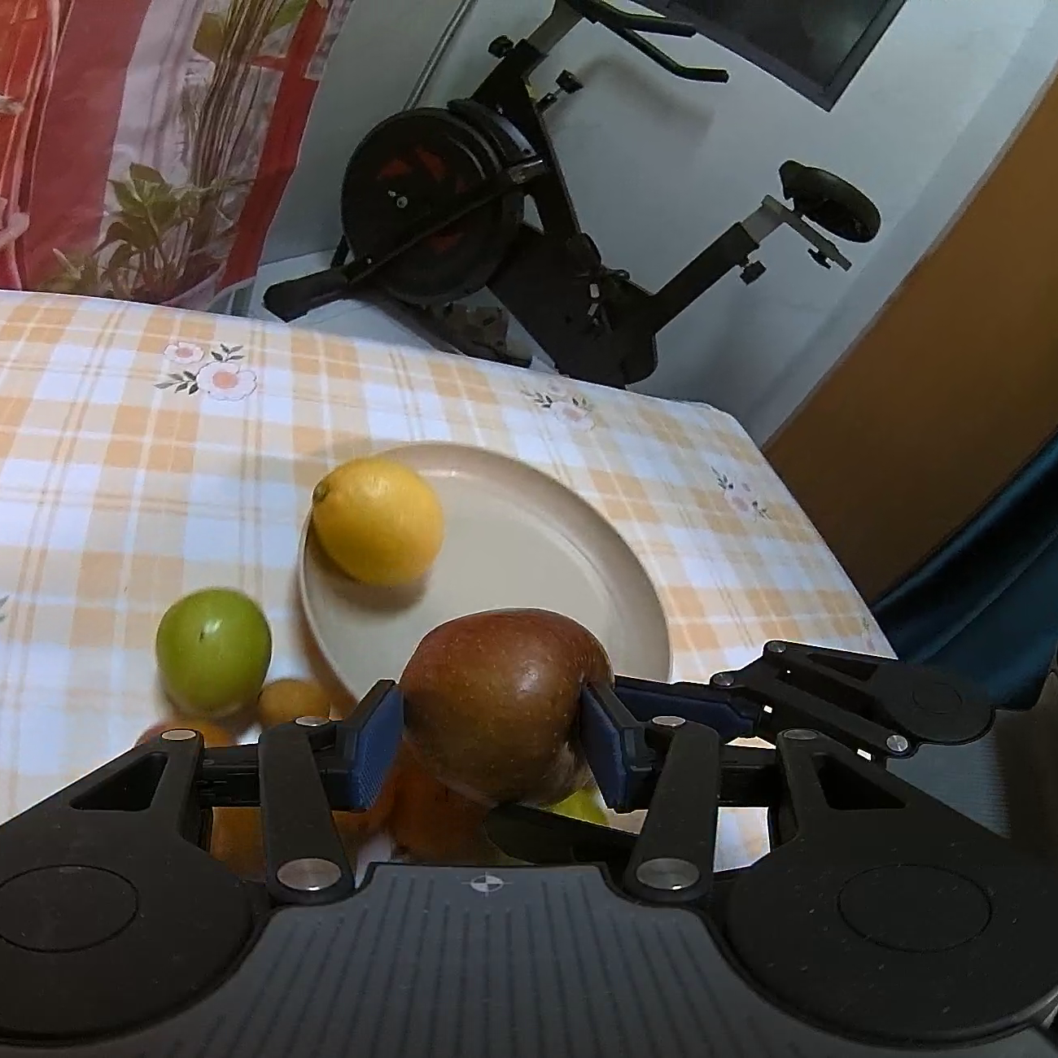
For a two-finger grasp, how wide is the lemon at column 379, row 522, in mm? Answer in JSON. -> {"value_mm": 59}
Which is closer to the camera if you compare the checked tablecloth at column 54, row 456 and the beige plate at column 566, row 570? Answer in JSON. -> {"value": "checked tablecloth"}
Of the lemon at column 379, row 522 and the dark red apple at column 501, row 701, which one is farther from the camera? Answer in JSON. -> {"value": "lemon"}
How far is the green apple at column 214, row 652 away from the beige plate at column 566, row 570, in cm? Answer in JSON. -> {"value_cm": 20.9}
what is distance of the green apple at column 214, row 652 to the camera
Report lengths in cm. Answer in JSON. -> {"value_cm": 19.6}
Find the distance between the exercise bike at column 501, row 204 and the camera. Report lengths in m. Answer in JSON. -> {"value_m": 1.104}
